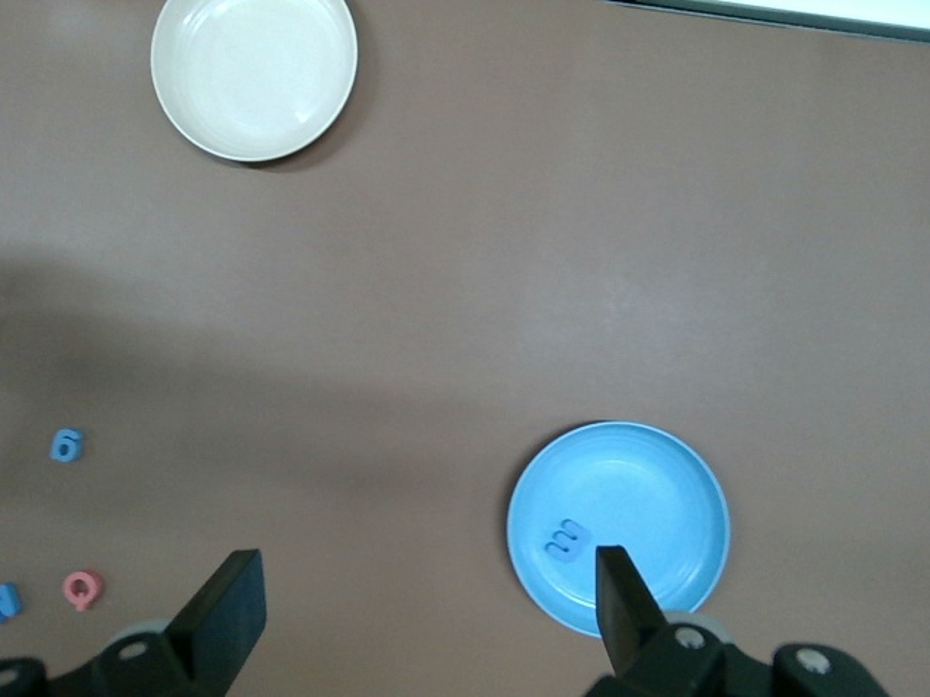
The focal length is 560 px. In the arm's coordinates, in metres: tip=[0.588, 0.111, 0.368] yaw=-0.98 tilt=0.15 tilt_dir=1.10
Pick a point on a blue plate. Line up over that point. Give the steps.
Blue plate: at (615, 482)
Spot straight below the gripper: (482, 419)
Error right in the picture ≈ 0.123 m
Error up in the picture ≈ -0.059 m
Picture right, in the arm's axes = (cos(yaw), sin(yaw)) = (cos(-0.98), sin(-0.98)) = (0.557, -0.830)
Picture up, in the arm's axes = (-sin(yaw), cos(yaw)) = (0.830, 0.557)
Move = error right × picture right + error up × picture up = 0.123 × (0.557, -0.830) + (-0.059) × (0.830, 0.557) = (0.020, -0.135) m
Target = tip + move = (0.588, 0.111) + (0.020, -0.135) = (0.608, -0.024) m
Distance to move = √(0.020² + (-0.135)²) = 0.136 m
Lined up to begin with (within 0.02 m)? 0.136 ≥ 0.02, so no
